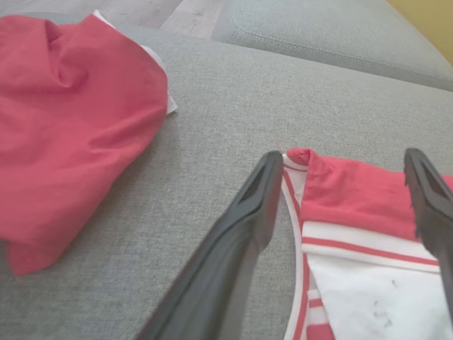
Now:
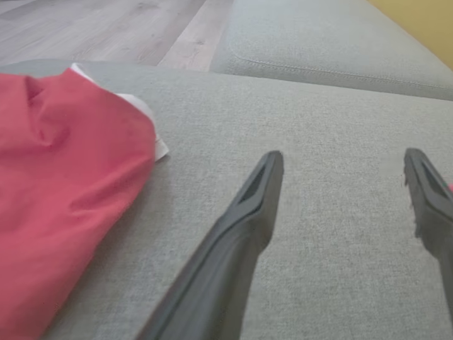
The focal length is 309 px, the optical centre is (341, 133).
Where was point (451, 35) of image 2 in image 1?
[452, 27]
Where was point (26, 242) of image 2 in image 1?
[47, 172]
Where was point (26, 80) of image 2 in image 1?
[46, 24]
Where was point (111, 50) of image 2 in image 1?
[108, 14]
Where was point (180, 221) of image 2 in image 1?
[188, 171]
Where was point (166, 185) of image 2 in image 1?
[174, 138]
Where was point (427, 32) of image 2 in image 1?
[428, 23]
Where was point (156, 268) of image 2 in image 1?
[165, 210]
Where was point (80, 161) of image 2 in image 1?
[97, 104]
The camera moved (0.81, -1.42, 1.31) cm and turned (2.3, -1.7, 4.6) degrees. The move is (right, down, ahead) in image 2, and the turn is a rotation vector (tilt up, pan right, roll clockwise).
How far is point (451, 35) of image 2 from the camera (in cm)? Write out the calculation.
In image 1: (452, 27)
Lens distortion: small
Without the rotation = (452, 27) rotated by (-2.3, 1.7, -4.6) degrees = (452, 31)
Disparity in y = 31 - 35 = -4 px, too small to triangulate
Depth by eye ≈ 86.0 cm
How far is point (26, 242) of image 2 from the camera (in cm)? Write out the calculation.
In image 1: (47, 172)
Lens distortion: too large to triangulate
Depth by eye ≈ 13.4 cm
